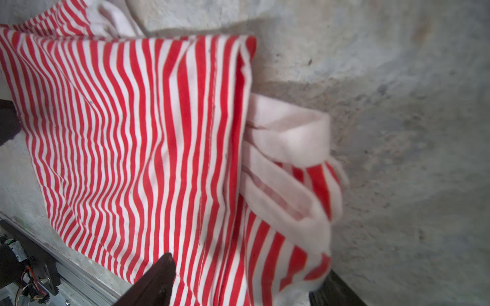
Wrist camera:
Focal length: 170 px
Tell me how to nudge the arm so it's aiming right at the striped shirt at pixel (132, 132). A rough figure will do. Answer: 7 centimeters left and 5 centimeters up
By how much should the gripper move forward to bring its tips level with the striped shirt at pixel (132, 132)? A rough figure will do. Answer: 6 centimeters
